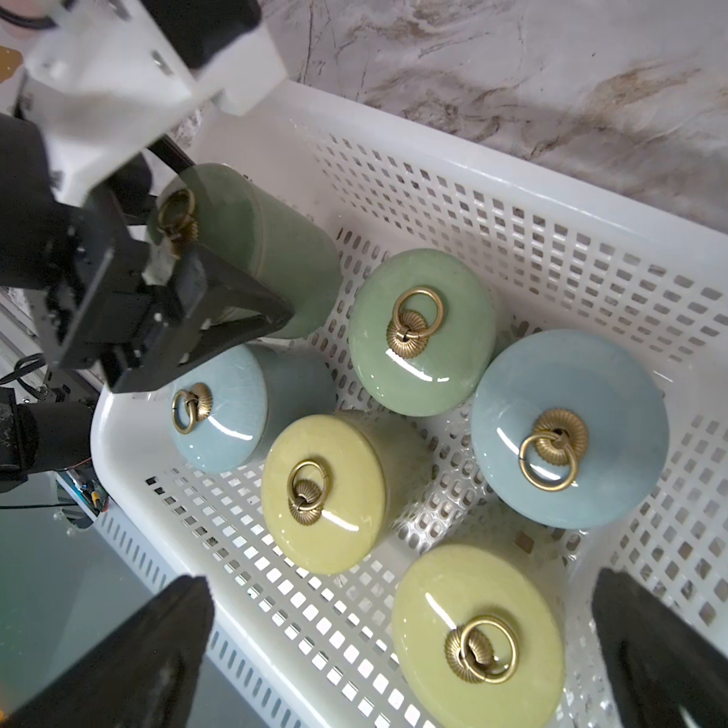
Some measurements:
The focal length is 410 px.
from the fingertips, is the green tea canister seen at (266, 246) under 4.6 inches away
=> no
